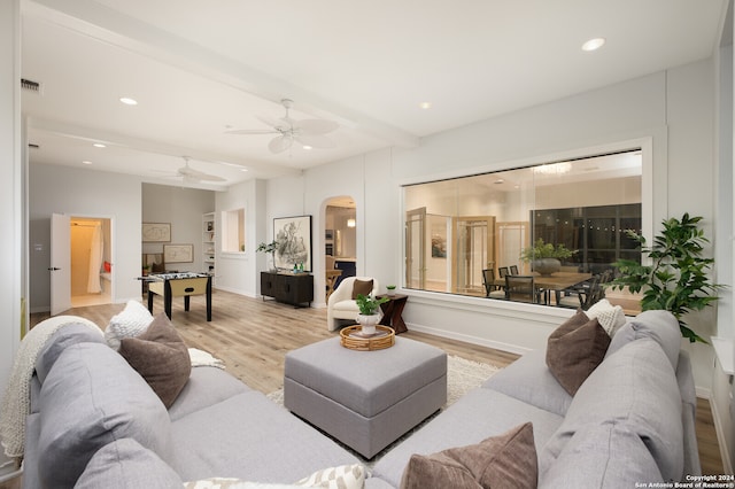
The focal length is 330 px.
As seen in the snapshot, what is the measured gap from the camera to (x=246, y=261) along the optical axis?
326 inches

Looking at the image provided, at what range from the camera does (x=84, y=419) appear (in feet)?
2.74

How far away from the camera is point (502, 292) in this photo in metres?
4.25

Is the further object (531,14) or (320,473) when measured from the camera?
(531,14)

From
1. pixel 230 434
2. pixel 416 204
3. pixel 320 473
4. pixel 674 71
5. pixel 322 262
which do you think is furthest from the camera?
pixel 322 262

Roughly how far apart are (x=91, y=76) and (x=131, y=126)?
1.42 m

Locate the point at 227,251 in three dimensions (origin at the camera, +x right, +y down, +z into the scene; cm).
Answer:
(-379, 20, 891)

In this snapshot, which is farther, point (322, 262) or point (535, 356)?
point (322, 262)

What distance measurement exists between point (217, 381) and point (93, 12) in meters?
2.61

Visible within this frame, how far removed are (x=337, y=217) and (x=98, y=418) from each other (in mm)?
10927

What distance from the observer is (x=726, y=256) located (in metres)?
2.63

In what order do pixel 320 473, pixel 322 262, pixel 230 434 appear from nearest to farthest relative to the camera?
pixel 320 473, pixel 230 434, pixel 322 262

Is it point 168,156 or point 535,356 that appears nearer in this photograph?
point 535,356

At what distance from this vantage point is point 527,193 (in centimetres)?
406

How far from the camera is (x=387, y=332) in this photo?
284cm

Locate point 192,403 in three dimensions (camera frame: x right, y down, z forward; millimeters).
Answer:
(-954, 866, 1785)

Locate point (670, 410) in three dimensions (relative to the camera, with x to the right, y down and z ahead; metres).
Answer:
(0.84, 0.46, 0.91)

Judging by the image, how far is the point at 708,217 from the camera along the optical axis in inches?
113

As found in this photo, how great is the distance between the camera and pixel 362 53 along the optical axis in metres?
2.78

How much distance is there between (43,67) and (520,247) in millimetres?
5278

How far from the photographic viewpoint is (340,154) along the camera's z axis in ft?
19.1

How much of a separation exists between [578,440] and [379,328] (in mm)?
2223

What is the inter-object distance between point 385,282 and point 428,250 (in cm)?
90
